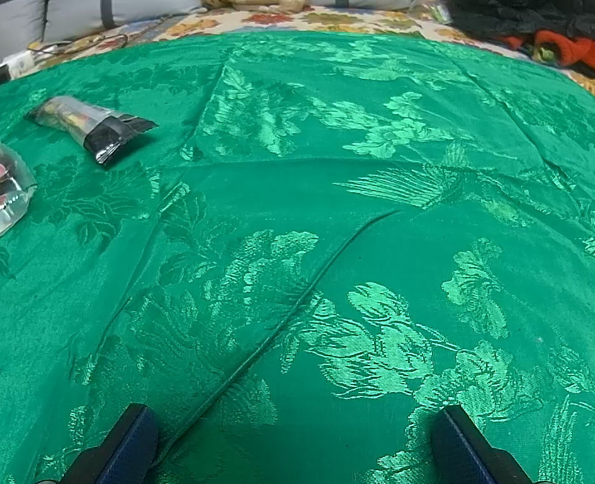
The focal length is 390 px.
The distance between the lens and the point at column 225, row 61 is 36.4 cm.
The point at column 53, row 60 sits 83.5 cm from the camera.
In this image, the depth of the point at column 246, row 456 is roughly 10.5 cm.
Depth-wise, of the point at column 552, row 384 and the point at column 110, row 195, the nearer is the point at column 552, row 384.
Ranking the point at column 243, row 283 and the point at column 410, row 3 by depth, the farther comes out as the point at column 410, row 3.
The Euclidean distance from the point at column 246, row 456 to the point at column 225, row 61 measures 36.5 cm.
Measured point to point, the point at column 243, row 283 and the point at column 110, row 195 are 10.8 cm apart.
